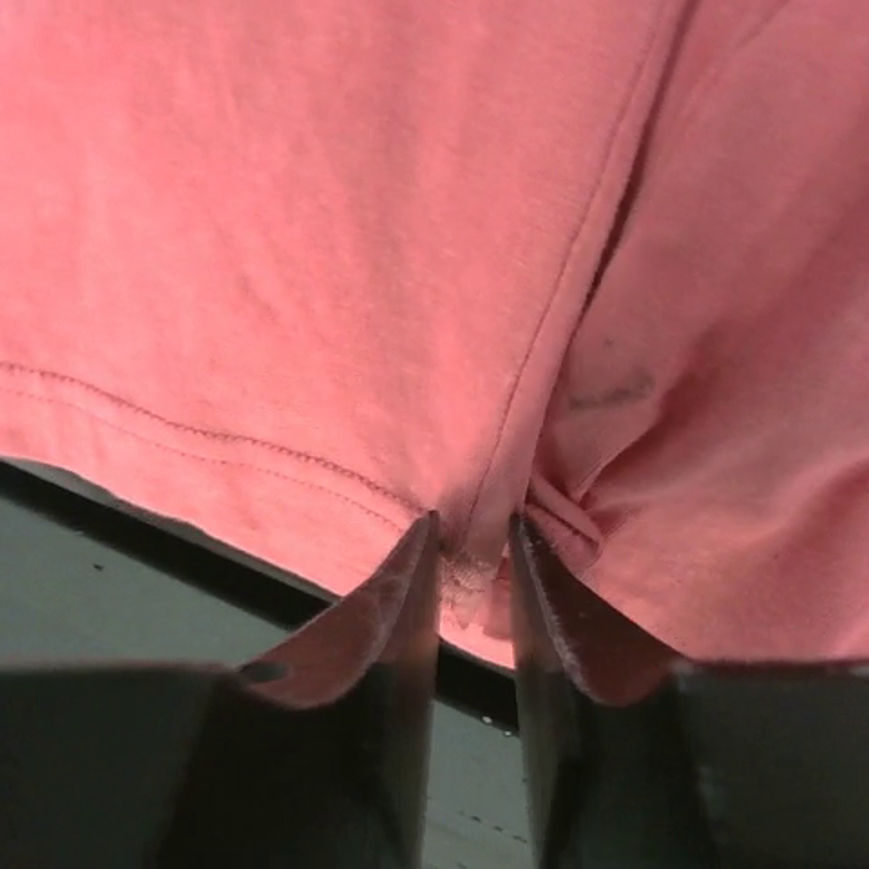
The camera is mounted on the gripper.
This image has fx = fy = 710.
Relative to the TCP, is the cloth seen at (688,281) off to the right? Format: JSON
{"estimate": true}
